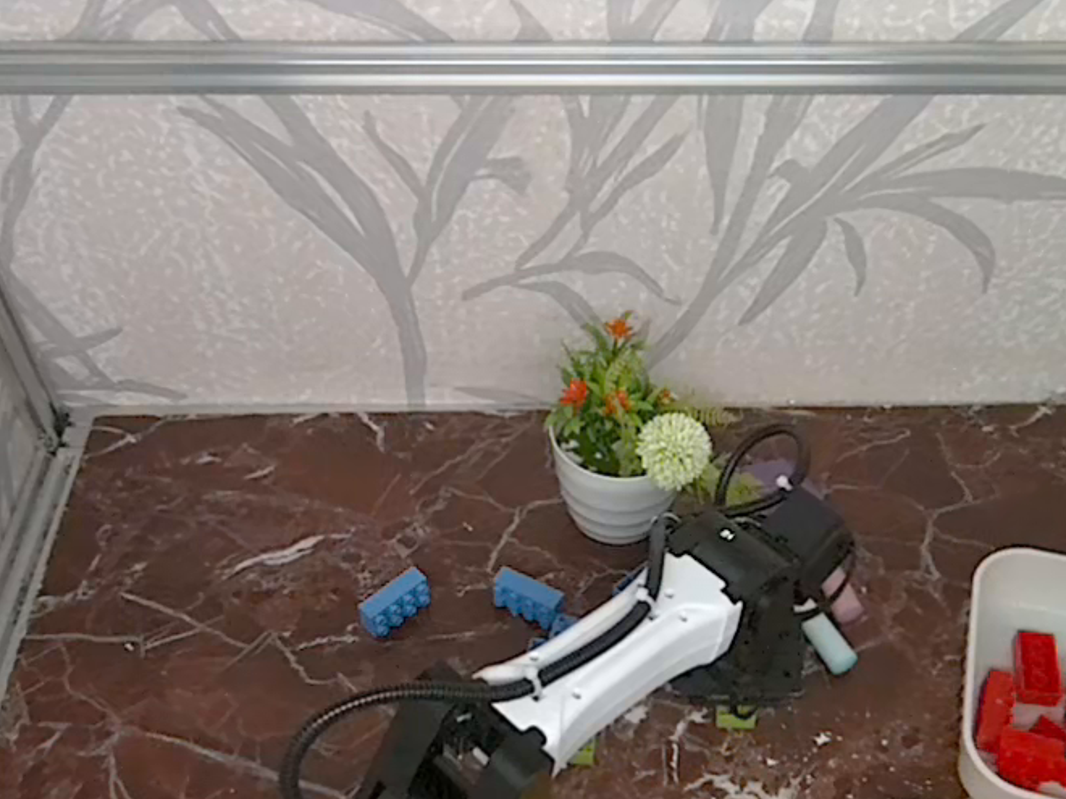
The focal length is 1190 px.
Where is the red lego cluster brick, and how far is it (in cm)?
(998, 688), 103.5 cm
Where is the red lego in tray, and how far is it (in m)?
(1036, 675), 1.004 m
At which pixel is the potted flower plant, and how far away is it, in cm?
(617, 435), 102.0 cm
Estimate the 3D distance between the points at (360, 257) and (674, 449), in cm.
36.9
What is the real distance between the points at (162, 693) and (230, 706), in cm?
6.1
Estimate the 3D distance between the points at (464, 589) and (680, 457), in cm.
24.4
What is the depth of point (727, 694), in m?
0.911
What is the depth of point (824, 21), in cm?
95.8
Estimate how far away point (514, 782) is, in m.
0.612
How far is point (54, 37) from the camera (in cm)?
95.6
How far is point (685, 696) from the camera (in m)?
0.917
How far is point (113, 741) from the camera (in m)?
0.992
